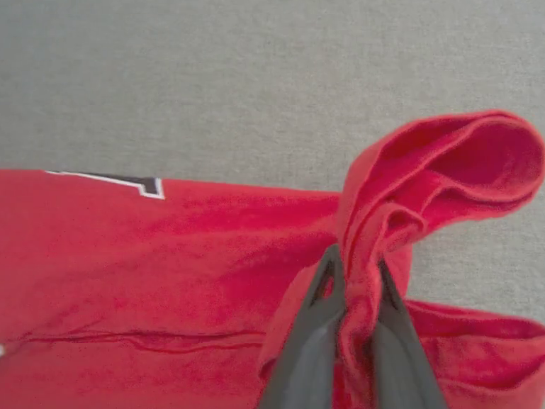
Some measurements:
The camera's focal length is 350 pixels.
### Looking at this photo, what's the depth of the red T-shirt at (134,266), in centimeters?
17.7

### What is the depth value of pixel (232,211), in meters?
0.186

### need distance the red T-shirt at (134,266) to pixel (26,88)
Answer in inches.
5.9

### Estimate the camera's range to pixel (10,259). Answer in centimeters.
18.0

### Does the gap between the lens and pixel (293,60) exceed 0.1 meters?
Yes.

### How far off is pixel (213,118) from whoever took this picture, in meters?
0.223

